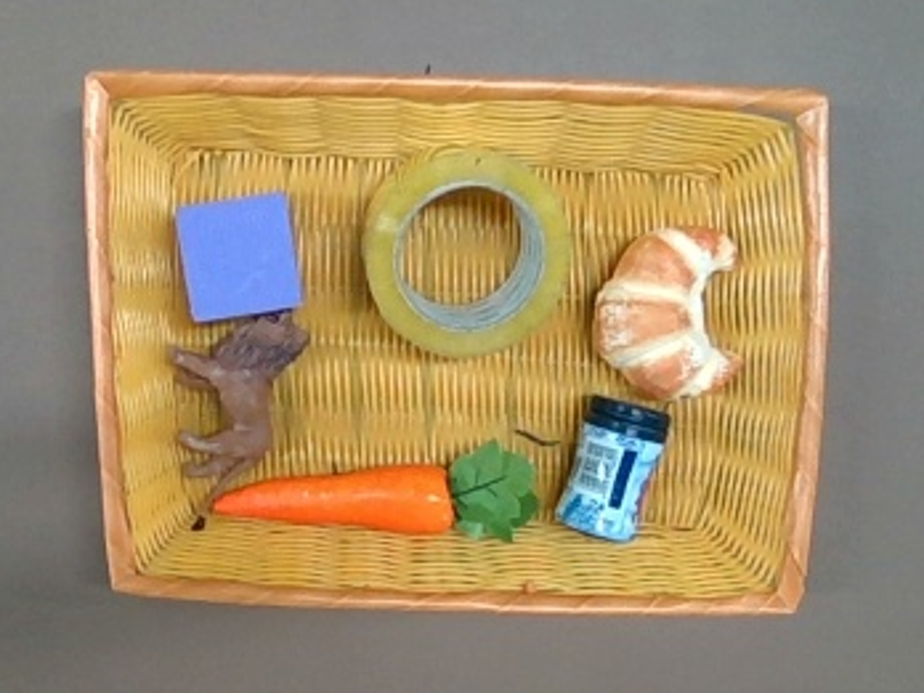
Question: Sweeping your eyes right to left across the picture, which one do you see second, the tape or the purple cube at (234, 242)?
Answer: The purple cube.

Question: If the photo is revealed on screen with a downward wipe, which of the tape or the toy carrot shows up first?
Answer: The tape.

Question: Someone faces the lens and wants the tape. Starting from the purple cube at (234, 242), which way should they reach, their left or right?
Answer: Left.

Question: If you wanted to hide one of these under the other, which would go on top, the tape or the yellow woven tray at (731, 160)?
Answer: The yellow woven tray.

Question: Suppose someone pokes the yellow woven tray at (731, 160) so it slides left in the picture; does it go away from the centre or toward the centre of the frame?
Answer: Toward the centre.

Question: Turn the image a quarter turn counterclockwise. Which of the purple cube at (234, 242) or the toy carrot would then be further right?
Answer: The toy carrot.

